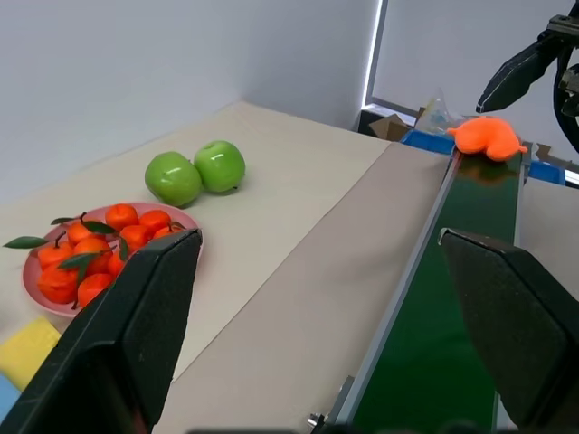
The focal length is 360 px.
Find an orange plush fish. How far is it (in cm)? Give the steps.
Location: (487, 137)
Endpoints: (461, 152), (512, 128)
Span in pixels = √((512 - 461)² + (152 - 128)²) = 56 px
Real span ≈ 8.0 cm
Distance from the camera = focal length · real span / span in pixels = 360 · 8.0 / 56 = 51.4 cm
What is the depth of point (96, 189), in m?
0.55
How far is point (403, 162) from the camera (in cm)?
65.5
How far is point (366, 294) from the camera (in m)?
0.39
